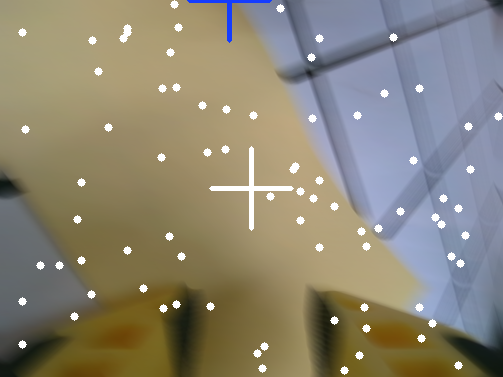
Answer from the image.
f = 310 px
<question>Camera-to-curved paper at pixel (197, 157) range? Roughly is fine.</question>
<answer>From the look of it, the curved paper at pixel (197, 157) is 105 millimetres from the camera.</answer>
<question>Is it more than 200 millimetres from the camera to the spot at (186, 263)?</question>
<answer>no</answer>
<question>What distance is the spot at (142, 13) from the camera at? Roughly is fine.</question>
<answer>The distance between the lens and the spot at (142, 13) is 95 millimetres.</answer>
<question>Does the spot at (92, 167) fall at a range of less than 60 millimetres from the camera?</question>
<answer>no</answer>
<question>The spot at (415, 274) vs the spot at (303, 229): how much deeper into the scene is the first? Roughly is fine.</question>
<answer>Compared with the spot at (303, 229), the spot at (415, 274) is farther from the lens by 66 millimetres.</answer>
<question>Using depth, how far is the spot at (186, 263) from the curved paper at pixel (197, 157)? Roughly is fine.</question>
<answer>The Euclidean distance from the spot at (186, 263) to the curved paper at pixel (197, 157) measures 35 millimetres.</answer>
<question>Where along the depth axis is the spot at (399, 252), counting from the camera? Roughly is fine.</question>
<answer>Measured from the camera, the spot at (399, 252) is 191 millimetres away.</answer>
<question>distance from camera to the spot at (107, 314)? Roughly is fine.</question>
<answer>The camera depth at the spot at (107, 314) is 72 millimetres.</answer>
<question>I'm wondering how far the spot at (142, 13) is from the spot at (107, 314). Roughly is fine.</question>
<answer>The straight-line distance between the spot at (107, 314) and the spot at (142, 13) is 87 millimetres.</answer>
